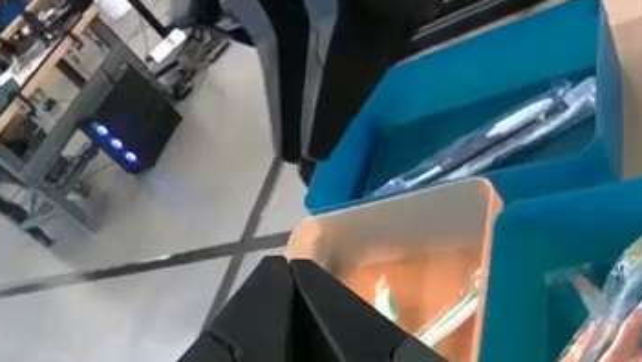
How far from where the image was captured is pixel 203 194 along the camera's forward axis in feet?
9.507

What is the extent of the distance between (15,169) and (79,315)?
3.117 feet

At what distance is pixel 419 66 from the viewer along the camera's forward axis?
610 mm

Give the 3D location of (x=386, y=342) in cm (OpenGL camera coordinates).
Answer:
(0.8, -1.9, -7.2)

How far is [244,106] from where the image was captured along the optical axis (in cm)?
335.0

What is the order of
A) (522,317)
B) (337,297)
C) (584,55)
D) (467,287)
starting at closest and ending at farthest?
(337,297) → (522,317) → (467,287) → (584,55)

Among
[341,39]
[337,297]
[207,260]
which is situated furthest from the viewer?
[207,260]

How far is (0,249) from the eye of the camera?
433.4cm

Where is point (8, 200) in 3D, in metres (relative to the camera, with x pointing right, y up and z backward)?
(-2.036, -0.125, -3.626)

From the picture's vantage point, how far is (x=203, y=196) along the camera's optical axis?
2.898 m

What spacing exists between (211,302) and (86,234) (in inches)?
63.31

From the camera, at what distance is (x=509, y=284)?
15.43 inches

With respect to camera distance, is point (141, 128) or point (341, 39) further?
point (141, 128)

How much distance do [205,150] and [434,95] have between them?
2.739m

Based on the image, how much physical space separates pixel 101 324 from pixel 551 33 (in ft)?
8.358

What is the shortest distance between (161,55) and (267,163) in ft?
6.626

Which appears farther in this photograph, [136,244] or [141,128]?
[141,128]

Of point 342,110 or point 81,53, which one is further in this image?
point 81,53

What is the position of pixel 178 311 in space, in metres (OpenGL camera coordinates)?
(-0.577, -0.527, -2.330)

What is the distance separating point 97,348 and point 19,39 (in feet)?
7.325

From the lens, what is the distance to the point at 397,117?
2.155 feet

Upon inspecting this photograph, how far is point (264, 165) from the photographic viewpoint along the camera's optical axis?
272.0 cm

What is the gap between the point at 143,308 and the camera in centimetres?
251.1
